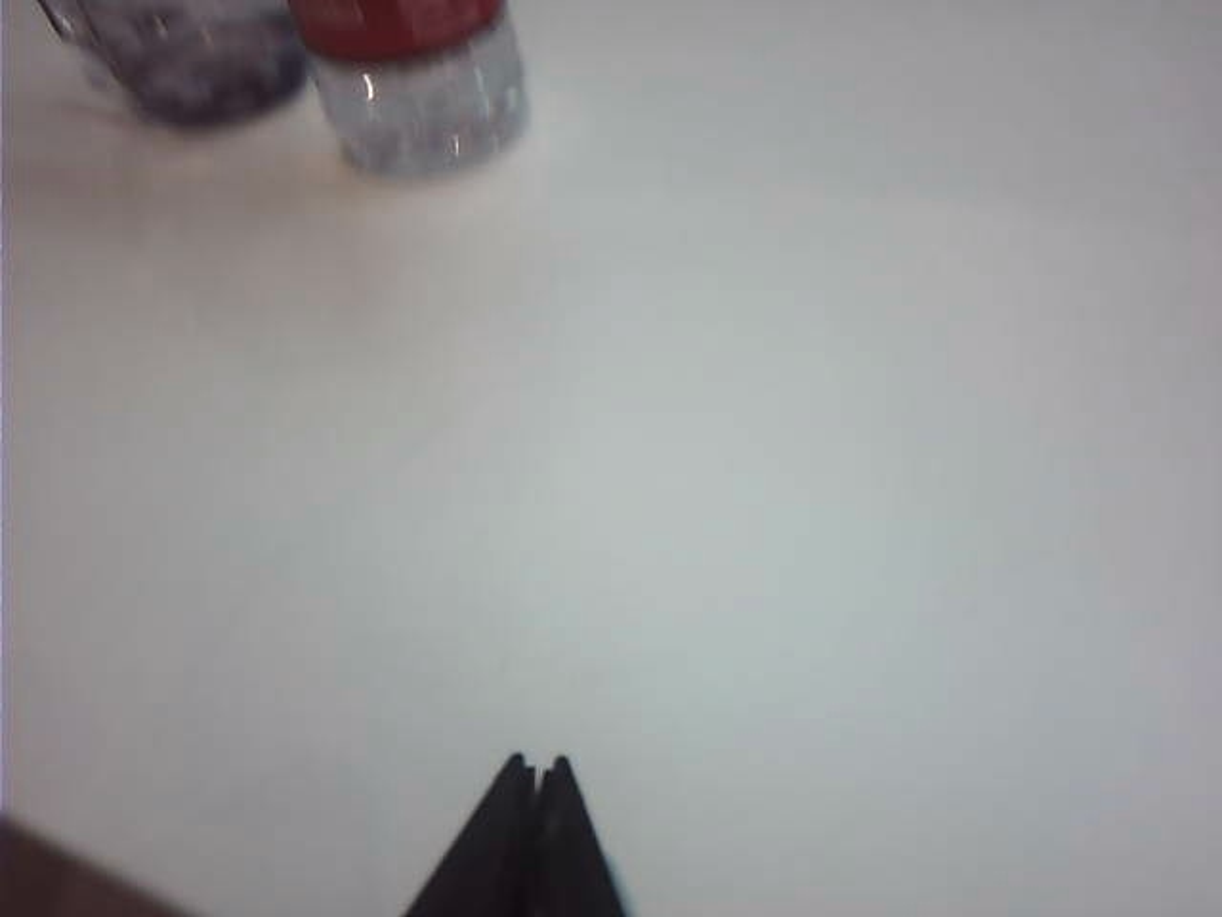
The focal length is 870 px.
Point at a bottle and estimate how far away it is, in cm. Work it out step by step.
Position in the image: (417, 77)
Edges: (319, 88), (524, 88)
Size in the image = 524 - 319 = 205 px
Physical size: about 6.1 cm
Distance from the camera = focal length * physical size / size in the image = 870 * 6.1 / 205 = 25.9 cm
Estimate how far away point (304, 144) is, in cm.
29.4
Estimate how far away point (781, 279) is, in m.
0.227
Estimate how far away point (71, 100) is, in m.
0.332
